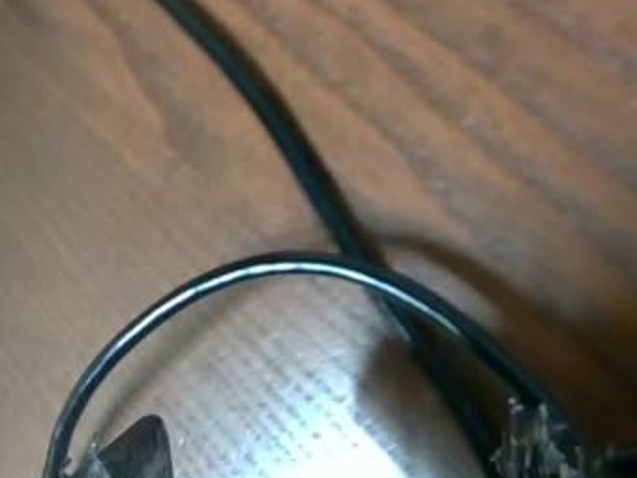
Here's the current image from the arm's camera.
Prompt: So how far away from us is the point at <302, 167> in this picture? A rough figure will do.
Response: 5 inches from the camera.

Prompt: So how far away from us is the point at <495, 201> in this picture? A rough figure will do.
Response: 4 inches from the camera.

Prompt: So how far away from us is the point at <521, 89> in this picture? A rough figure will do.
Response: 4 inches from the camera.

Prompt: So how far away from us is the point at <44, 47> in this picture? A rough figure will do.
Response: 7 inches from the camera.

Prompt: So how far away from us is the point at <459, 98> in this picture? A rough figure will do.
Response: 5 inches from the camera.

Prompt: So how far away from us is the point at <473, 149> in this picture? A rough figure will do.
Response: 4 inches from the camera.

